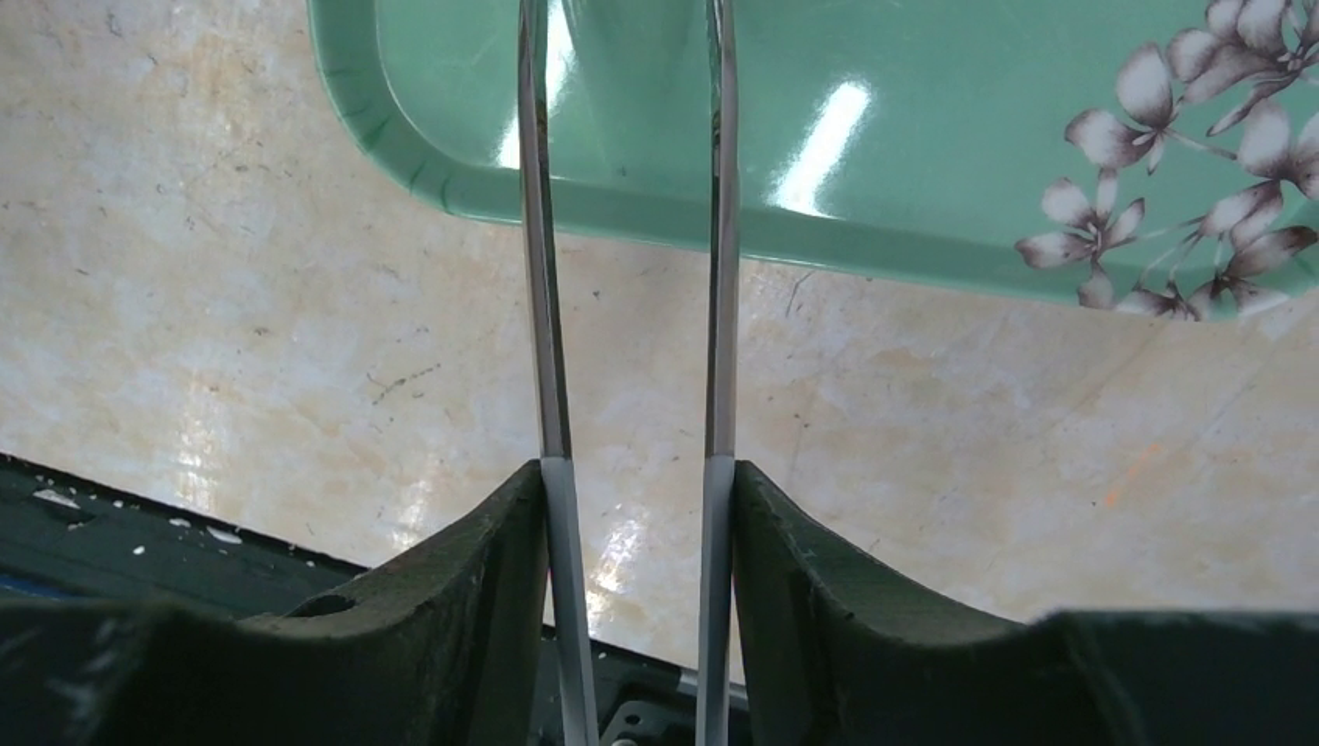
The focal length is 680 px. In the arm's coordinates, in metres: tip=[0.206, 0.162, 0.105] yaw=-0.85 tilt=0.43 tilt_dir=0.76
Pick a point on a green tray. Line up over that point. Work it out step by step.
Green tray: at (954, 123)
Where the gripper would land: (650, 324)
Gap right in the image ≈ 0.089 m
Gap up in the image ≈ 0.067 m
Image right, in the arm's axes = (cos(yaw), sin(yaw)) = (cos(-0.85), sin(-0.85)) = (0.660, -0.751)
Image up, in the arm's axes = (-sin(yaw), cos(yaw)) = (0.751, 0.660)
Move = gap right × image right + gap up × image up = 0.089 × (0.660, -0.751) + 0.067 × (0.751, 0.660) = (0.109, -0.023) m
Goal = tip + move = (0.206, 0.162) + (0.109, -0.023) = (0.315, 0.139) m
Length of the move = √(0.109² + (-0.023)²) = 0.111 m
Already lined up (within 0.02 m)? 0.111 ≥ 0.02, so no
